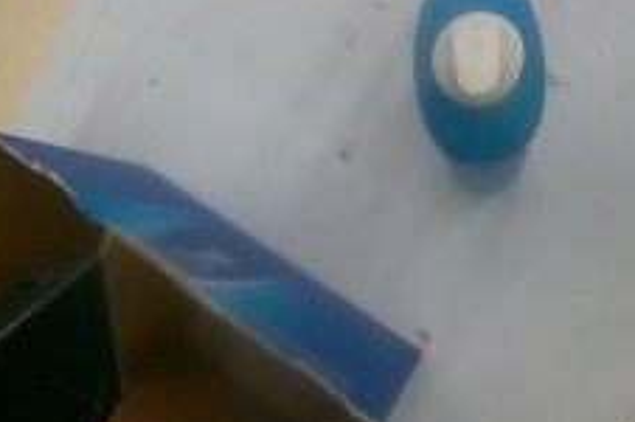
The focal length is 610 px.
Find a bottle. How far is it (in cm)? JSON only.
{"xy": [479, 60], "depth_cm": 21.1}
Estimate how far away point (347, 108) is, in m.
0.42
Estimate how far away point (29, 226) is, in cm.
38.5
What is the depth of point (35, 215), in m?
0.39
